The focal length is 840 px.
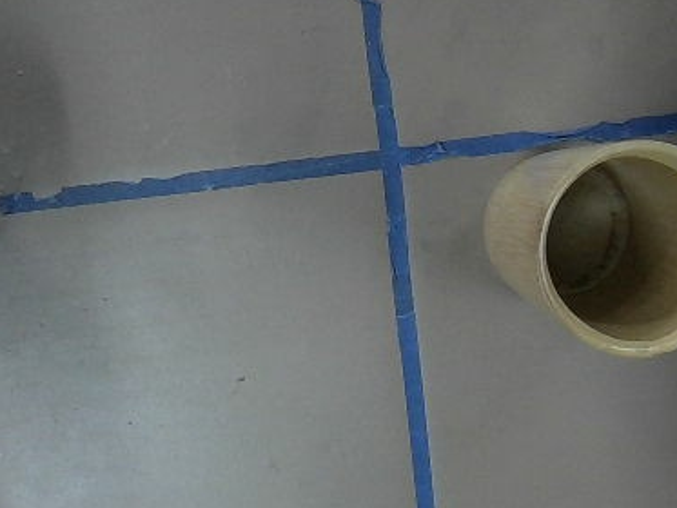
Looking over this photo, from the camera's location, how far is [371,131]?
0.44m

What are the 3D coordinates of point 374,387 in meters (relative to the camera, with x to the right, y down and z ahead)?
(0.020, 0.073, 0.456)

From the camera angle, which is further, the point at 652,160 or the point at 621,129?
the point at 621,129

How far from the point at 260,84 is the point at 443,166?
104 millimetres

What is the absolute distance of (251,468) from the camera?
46.3 cm

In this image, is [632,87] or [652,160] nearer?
[652,160]

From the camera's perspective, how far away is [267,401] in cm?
45.8

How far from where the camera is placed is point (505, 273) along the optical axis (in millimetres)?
416

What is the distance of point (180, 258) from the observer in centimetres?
45.2

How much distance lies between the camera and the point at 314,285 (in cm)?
45.1

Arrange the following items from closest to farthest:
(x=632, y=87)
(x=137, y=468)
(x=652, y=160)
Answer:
(x=652, y=160), (x=632, y=87), (x=137, y=468)

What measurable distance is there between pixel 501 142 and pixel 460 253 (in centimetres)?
6.1

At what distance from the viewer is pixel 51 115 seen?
446 mm

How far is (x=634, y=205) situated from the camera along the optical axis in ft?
1.37

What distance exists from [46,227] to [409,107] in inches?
7.96

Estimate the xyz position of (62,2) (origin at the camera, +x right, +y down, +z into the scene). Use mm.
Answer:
(-140, -127, 440)

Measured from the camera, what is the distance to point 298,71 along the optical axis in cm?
44.0

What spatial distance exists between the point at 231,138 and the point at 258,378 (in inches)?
5.08

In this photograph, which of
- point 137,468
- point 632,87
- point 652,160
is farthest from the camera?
point 137,468

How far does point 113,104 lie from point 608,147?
0.837ft

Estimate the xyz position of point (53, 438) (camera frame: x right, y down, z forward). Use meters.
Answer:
(-0.159, 0.103, 0.464)

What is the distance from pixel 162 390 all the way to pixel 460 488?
0.572ft

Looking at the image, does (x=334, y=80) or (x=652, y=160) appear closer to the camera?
(x=652, y=160)
